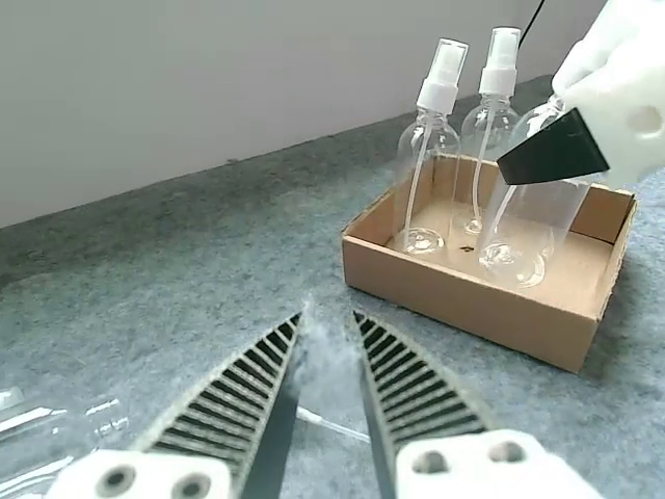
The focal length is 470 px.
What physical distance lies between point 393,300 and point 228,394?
0.217 meters

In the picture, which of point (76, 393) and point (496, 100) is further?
point (496, 100)

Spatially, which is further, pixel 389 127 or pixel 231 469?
pixel 389 127

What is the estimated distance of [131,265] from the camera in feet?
1.165

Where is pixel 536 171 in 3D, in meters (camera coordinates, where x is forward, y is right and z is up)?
(0.182, 0.079, 0.030)

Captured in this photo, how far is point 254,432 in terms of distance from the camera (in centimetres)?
8.9

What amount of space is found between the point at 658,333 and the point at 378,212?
0.617 ft

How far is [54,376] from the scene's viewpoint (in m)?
0.271

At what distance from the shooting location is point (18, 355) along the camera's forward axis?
0.937 feet

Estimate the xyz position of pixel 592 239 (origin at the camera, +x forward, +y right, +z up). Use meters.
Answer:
(0.355, 0.196, 0.006)

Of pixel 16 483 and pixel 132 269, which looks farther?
pixel 132 269

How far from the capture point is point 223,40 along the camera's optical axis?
430mm

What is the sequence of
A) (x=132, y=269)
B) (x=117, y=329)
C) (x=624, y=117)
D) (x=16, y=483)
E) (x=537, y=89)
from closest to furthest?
(x=624, y=117) → (x=16, y=483) → (x=117, y=329) → (x=132, y=269) → (x=537, y=89)

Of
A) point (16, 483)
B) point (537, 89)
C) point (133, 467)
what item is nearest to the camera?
point (133, 467)

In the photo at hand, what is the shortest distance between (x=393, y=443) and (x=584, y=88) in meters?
0.127

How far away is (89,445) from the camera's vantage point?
0.235 meters

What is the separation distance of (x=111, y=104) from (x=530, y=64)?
21.77 inches

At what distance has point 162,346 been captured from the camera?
28.7 cm

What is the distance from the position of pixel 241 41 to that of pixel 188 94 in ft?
0.229

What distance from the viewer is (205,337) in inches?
11.48

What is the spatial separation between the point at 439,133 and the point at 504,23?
0.396m

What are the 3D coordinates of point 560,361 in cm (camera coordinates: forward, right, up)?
(25.7, 12.4, -6.2)

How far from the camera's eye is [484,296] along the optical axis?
0.857ft
